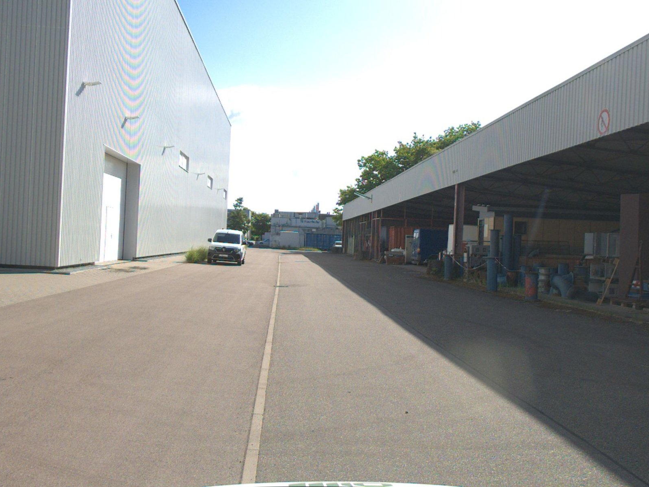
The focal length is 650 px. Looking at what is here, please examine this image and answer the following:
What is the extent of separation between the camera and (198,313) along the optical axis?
496 inches

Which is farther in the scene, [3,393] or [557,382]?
[557,382]

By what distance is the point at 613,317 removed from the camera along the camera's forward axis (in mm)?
14005

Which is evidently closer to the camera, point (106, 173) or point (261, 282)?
point (261, 282)

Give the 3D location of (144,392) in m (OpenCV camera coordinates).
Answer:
(-1.73, 1.36, 6.24)

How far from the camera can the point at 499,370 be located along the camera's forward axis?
7.96m

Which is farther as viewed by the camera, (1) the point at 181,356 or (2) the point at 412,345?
(2) the point at 412,345

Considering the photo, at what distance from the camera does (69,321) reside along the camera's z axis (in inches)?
405

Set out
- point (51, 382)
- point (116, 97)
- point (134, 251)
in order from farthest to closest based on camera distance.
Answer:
point (134, 251), point (116, 97), point (51, 382)

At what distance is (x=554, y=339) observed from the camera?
423 inches

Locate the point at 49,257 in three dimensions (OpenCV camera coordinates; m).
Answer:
(-8.53, 0.41, 20.08)

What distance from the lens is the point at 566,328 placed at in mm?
12141

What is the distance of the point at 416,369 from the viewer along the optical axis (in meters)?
7.89

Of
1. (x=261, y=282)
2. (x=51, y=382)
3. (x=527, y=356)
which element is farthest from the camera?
(x=261, y=282)

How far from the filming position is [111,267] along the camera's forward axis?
2461 centimetres

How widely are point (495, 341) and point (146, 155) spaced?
2509 cm

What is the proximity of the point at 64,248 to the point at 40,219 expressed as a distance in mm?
1132

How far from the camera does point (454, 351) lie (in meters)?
9.33

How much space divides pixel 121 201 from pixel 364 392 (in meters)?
25.6

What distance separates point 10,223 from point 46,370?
14946mm

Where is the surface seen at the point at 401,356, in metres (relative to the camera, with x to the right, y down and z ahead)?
(1.03, 1.44, 8.75)

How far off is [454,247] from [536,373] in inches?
821

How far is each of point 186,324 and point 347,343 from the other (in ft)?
9.46
